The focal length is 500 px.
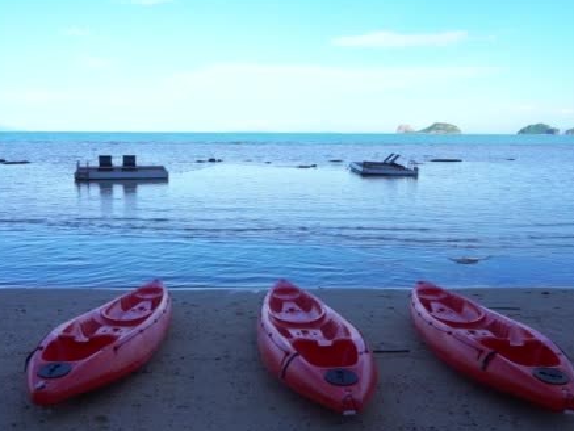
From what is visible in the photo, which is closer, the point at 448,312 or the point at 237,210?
the point at 448,312

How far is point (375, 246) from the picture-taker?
14.2 m

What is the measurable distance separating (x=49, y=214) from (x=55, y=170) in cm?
2616

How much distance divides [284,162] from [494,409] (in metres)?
53.1

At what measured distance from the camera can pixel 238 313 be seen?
809cm

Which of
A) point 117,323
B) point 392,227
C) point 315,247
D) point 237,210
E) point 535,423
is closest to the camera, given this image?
point 535,423

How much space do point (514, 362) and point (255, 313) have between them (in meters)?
3.92

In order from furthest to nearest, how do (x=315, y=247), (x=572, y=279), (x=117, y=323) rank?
1. (x=315, y=247)
2. (x=572, y=279)
3. (x=117, y=323)

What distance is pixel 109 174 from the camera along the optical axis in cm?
3142

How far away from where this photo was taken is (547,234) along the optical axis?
1642 cm

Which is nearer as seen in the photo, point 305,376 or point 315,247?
point 305,376

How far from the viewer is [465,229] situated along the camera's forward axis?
678 inches

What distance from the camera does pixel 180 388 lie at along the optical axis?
5664mm

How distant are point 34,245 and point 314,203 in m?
13.2

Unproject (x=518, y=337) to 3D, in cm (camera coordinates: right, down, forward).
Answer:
(278, 147, 619)

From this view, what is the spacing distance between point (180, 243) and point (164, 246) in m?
0.51

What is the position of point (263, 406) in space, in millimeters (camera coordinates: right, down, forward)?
(-258, 2058, 5350)

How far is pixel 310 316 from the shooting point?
701 centimetres

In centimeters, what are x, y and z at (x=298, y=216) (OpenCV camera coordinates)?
(45, 3, 1955)

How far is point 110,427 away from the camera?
4.85 metres

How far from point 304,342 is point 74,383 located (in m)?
2.54

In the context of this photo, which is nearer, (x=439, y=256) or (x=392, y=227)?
(x=439, y=256)

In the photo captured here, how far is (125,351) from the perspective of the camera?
559cm
